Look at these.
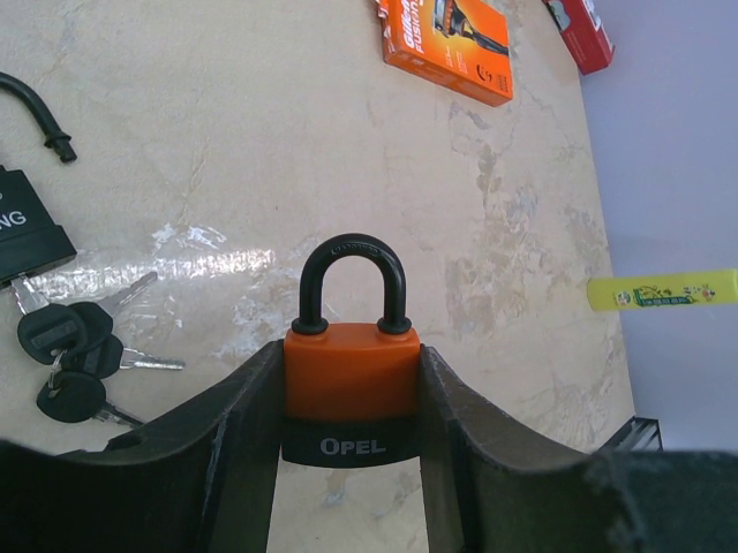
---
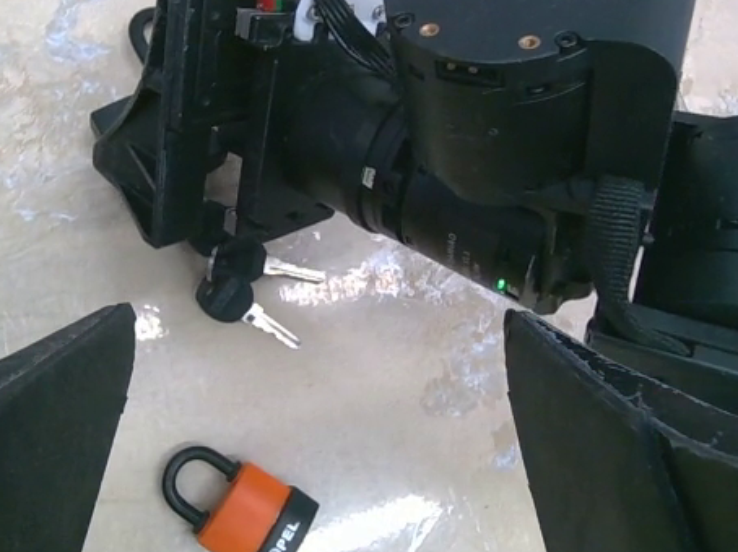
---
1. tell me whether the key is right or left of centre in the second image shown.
Left.
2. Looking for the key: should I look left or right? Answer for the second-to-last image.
Left.
